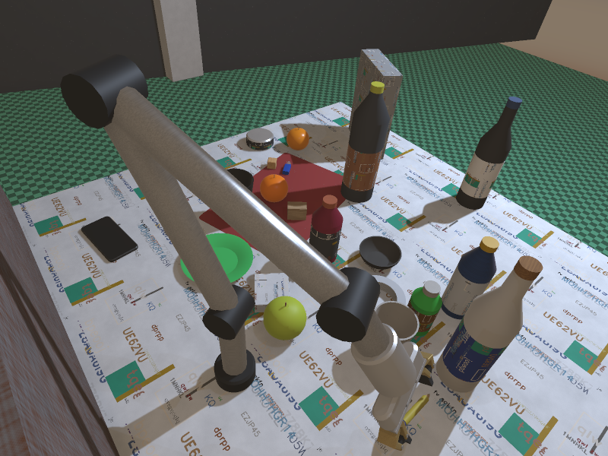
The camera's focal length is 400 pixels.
**How far is the bowl near column 380, row 252 from me, looking through this camera, in cm? Roughly is fine. Write numbers in words.**
Ninety-four centimetres

**So how far away from us is the block near column 296, row 210 in this picture, in cm? Roughly is fine. Write numbers in words.**
Ninety-nine centimetres

**Does point column 571, row 387 appear deeper in the image than point column 460, row 166? Yes or no?**
No

**What depth does the camera see the bottle near column 488, row 159 at, in cm? Roughly is fine. Write numbers in words.**
Ninety-nine centimetres

**How far away from the viewer does point column 231, row 270 sit, in cm? Roughly is fine. Write numbers in words.**
Eighty-seven centimetres

